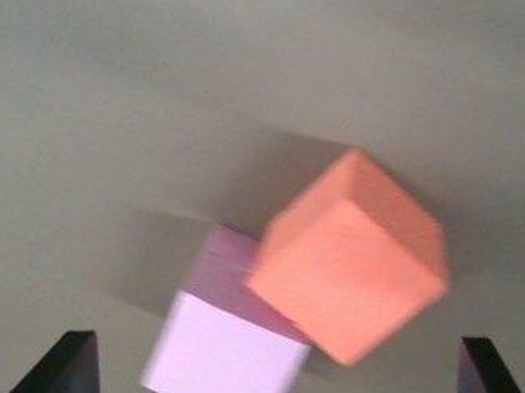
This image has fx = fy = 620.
With respect to the gripper tips, the lateral displacement of the pink cube near [226, 359] is 3 cm to the left.
The orange block lies ahead of the gripper tips, along the gripper axis, by 10 cm.
The pink cube near [226, 359] lies ahead of the gripper tips, along the gripper axis, by 11 cm.
Aligning the TCP with the orange block requires a shift to the right.
